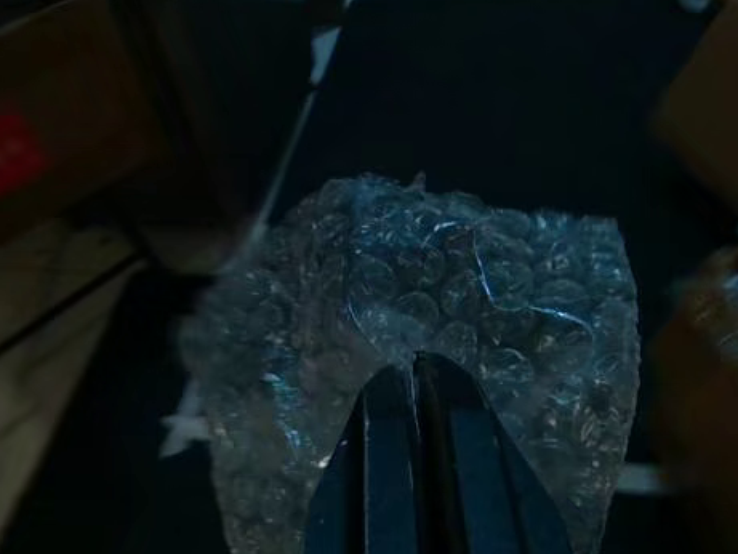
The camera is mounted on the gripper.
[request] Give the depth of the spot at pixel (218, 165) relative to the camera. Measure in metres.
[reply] ~1.073 metres.
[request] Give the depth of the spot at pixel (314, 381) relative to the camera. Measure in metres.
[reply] ~0.128 metres.
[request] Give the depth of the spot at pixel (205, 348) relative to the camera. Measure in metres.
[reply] ~0.143 metres.
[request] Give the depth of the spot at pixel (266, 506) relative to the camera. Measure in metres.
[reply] ~0.125 metres.
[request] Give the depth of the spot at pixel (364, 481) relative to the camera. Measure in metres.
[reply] ~0.078 metres.
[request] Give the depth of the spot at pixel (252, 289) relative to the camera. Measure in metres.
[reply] ~0.143 metres.
